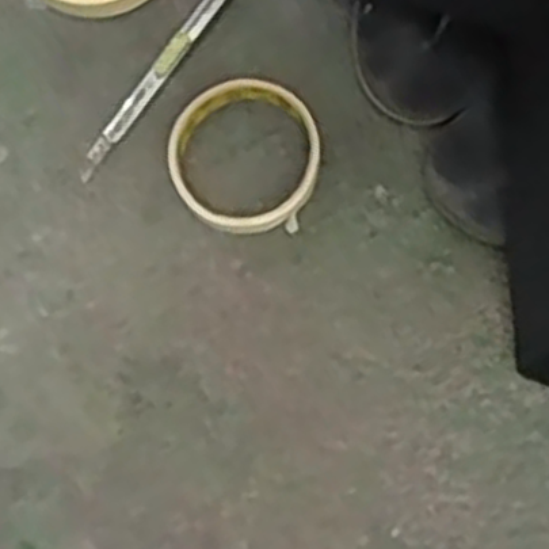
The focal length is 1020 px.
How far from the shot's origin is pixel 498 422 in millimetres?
551

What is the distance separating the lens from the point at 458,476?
54.7 cm

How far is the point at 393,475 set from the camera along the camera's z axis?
21.60 inches

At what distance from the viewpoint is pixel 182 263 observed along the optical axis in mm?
580

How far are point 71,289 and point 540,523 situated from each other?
0.942ft

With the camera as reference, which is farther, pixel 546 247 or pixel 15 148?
pixel 15 148

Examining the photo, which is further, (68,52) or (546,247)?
(68,52)

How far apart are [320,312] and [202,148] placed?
0.118 metres

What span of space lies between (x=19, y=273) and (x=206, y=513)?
170 millimetres

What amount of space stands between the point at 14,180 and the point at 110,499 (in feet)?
0.618

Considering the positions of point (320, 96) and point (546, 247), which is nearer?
point (546, 247)

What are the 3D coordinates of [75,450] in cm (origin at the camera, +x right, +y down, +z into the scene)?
(-10.6, 9.4, 56.1)

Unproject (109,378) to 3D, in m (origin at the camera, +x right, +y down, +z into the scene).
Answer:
(-0.090, 0.057, 0.570)

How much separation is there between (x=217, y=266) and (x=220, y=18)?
0.493 ft

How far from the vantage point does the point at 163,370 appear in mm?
568

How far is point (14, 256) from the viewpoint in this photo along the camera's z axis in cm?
58.8

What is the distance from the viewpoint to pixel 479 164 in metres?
0.563

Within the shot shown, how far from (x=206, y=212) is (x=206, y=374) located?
0.090 meters

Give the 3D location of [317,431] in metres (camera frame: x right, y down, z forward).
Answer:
(0.024, 0.085, 0.557)

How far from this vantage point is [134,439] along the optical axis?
1.838 feet

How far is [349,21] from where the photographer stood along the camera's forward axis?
23.74 inches
